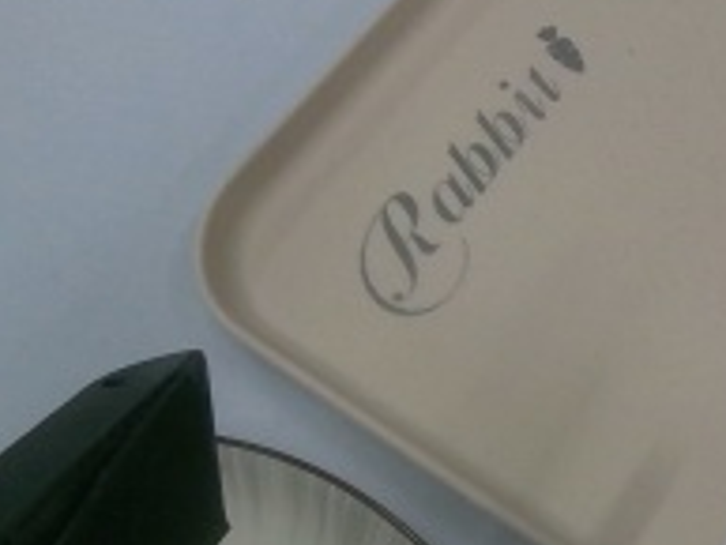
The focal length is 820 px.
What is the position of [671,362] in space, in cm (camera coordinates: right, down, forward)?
(7.6, 2.2, 19.2)

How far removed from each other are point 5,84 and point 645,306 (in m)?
0.208

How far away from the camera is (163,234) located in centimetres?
24.2

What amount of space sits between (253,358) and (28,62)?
0.133 meters

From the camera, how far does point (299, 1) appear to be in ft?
0.896

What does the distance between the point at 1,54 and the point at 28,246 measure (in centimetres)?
7.4

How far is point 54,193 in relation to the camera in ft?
0.839

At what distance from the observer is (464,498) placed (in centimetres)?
18.7

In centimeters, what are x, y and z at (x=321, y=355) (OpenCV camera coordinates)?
(-1.0, 2.1, 21.1)

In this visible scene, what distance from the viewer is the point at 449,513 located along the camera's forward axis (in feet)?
0.614

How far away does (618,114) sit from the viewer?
228 millimetres

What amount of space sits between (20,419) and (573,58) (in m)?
0.182

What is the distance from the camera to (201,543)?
92 millimetres

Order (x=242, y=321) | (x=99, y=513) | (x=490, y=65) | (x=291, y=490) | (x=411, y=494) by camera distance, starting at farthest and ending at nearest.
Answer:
(x=490, y=65) → (x=242, y=321) → (x=411, y=494) → (x=291, y=490) → (x=99, y=513)

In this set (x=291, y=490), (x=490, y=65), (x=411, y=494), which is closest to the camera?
(x=291, y=490)

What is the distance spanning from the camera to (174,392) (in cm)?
8.8

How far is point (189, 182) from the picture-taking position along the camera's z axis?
24.9 centimetres

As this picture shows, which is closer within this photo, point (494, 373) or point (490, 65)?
point (494, 373)

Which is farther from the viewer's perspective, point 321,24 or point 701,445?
point 321,24

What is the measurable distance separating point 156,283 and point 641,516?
0.142 meters

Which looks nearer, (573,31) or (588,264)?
(588,264)

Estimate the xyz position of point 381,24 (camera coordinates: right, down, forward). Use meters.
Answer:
(0.007, -0.073, 0.248)

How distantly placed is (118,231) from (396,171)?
8.1cm
